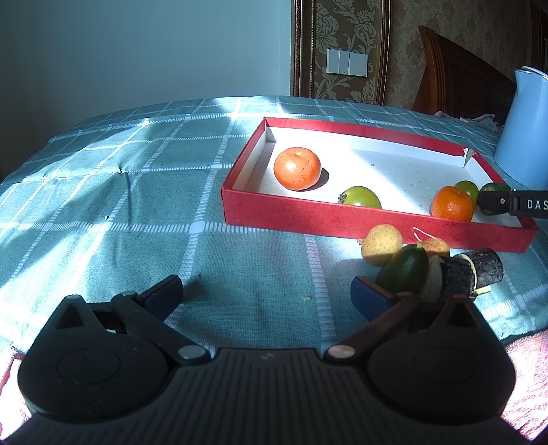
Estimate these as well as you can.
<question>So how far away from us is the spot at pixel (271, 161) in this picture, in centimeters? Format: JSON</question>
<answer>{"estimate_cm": 29}</answer>
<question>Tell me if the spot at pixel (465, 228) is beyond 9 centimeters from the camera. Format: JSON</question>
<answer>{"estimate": true}</answer>
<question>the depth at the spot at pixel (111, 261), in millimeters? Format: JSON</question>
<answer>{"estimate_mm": 169}</answer>
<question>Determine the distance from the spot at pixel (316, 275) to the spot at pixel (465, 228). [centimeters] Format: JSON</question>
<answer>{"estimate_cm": 13}</answer>
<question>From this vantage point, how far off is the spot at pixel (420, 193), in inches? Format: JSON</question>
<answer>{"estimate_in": 10}</answer>
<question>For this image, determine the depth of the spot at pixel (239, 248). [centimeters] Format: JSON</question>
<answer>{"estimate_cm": 18}</answer>
